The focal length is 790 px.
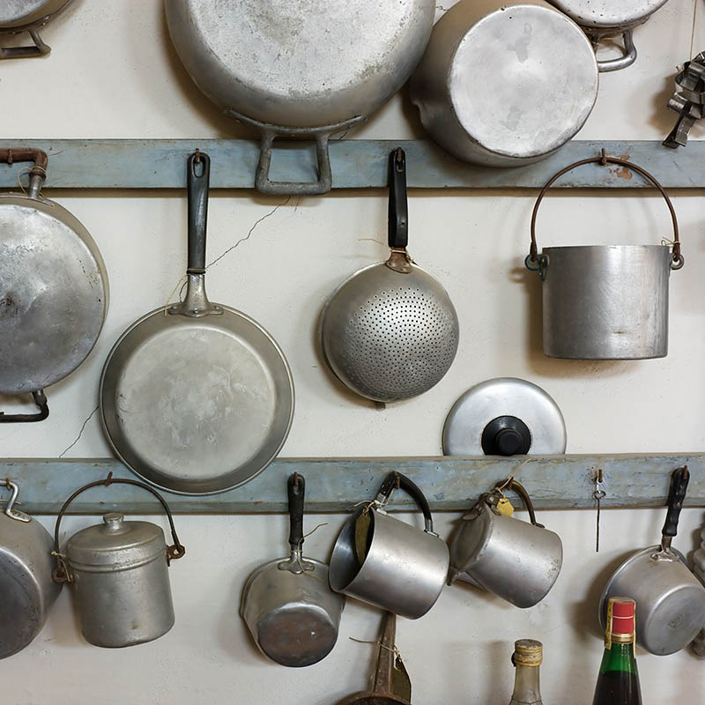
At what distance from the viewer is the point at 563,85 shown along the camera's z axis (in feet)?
3.59

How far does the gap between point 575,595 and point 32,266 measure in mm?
982

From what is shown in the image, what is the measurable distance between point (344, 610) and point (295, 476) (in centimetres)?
25

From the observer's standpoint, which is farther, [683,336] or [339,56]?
[683,336]

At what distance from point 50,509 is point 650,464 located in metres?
0.93

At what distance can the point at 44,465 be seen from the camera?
118 centimetres

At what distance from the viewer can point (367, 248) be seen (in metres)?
1.24

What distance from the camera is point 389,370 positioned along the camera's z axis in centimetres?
115

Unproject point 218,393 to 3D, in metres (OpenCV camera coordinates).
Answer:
(-0.20, 0.06, 1.16)

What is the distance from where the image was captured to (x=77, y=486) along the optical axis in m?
1.19

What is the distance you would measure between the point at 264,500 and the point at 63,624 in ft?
1.28

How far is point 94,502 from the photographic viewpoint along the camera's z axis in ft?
3.92

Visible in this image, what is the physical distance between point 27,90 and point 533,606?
112cm

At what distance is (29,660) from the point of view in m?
1.26

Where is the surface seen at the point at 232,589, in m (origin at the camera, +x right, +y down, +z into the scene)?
(-0.19, 0.38, 1.26)

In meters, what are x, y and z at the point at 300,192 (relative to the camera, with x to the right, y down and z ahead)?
(-0.08, -0.23, 1.15)

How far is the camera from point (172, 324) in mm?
1169

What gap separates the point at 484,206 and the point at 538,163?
0.34 ft

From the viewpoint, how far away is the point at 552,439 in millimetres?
1255

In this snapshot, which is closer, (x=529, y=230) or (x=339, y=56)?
(x=339, y=56)
